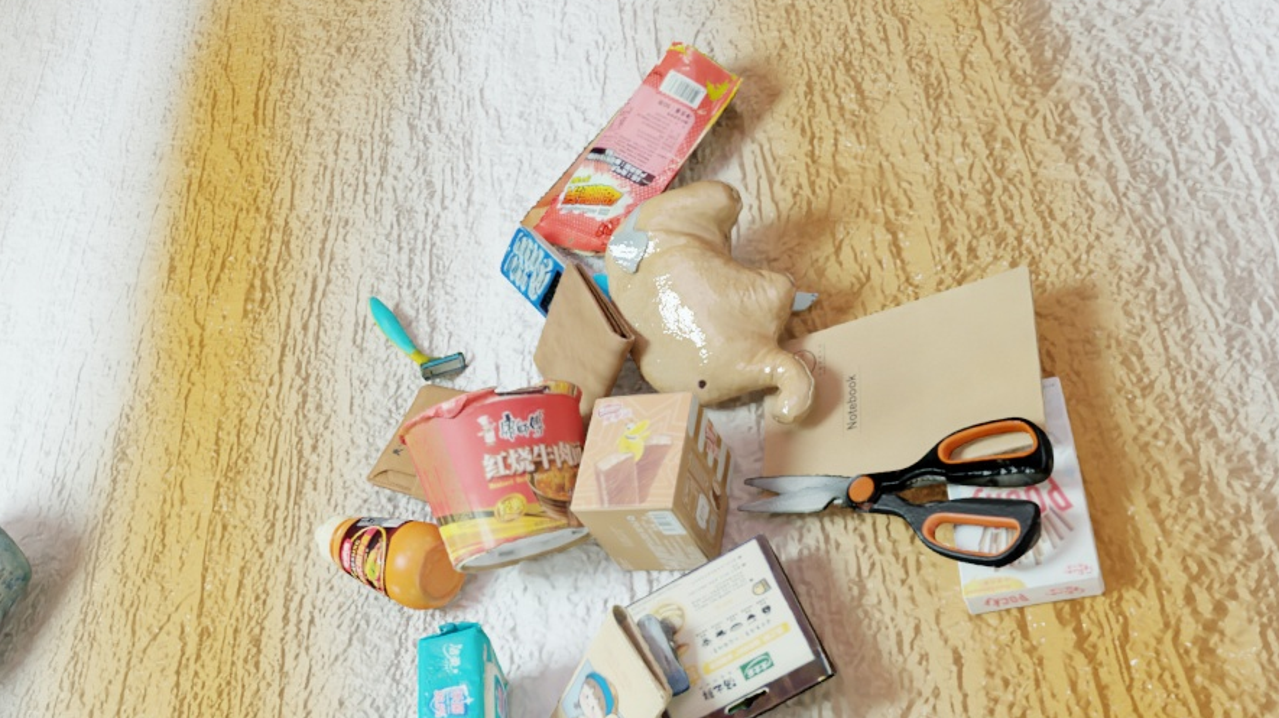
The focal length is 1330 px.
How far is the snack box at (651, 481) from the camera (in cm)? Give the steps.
Opposite edges: (651, 393), (651, 570)
True size across the view ≈ 12.6 cm
Size in the image = 570 - 393 = 177 px
Distance = focal length * true size / size in the image = 1330 * 12.6 / 177 = 94.7 cm
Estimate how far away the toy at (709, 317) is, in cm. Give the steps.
Opposite edges: (709, 180), (709, 405)
True size across the view ≈ 17.2 cm
Size in the image = 405 - 180 = 225 px
Distance = focal length * true size / size in the image = 1330 * 17.2 / 225 = 101.7 cm
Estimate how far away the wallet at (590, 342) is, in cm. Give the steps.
Opposite edges: (567, 263), (587, 423)
True size across the view ≈ 12.7 cm
Size in the image = sqrt((587 - 567)^2 + (423 - 263)^2) = 161 px
Distance = focal length * true size / size in the image = 1330 * 12.7 / 161 = 104.9 cm
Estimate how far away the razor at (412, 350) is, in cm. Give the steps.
Opposite edges: (368, 302), (466, 367)
True size across the view ≈ 10.3 cm
Size in the image = sqrt((466 - 368)^2 + (367 - 302)^2) = 118 px
Distance = focal length * true size / size in the image = 1330 * 10.3 / 118 = 116.1 cm
